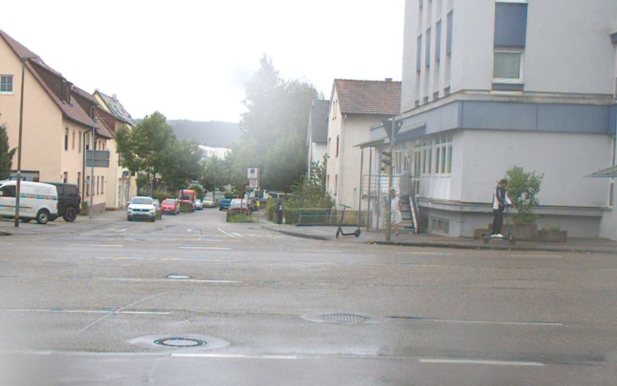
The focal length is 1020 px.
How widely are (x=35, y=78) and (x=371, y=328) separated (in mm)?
54034

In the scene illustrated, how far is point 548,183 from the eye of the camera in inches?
1506

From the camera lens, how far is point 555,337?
48.0 feet

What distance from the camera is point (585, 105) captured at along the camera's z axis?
125 ft

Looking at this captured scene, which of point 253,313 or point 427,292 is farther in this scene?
point 427,292

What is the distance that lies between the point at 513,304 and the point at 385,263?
6843mm

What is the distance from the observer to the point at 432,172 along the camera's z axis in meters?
43.8

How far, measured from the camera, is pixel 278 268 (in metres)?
22.9

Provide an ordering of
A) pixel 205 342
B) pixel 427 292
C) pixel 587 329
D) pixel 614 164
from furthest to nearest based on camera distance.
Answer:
pixel 614 164 > pixel 427 292 > pixel 587 329 > pixel 205 342

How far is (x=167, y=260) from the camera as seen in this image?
2404 centimetres

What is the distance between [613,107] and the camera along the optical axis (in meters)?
37.9

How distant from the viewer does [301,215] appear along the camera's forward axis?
7565cm

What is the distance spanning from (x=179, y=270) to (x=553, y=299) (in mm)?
7793

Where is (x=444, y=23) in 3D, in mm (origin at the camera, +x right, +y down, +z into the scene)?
(5388, -6394, 41741)

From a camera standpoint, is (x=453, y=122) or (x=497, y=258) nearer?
(x=497, y=258)

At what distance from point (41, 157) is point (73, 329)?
52.8m

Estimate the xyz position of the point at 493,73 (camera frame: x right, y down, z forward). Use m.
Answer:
(6.70, -4.13, 38.19)

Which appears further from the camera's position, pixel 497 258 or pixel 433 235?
pixel 433 235

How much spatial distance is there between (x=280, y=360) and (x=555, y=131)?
28.3m

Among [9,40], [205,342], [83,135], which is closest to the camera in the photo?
[205,342]

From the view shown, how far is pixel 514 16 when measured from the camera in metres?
38.1

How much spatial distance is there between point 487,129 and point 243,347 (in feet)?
87.6

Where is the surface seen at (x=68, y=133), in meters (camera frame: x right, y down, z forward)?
(-16.02, -3.79, 67.49)
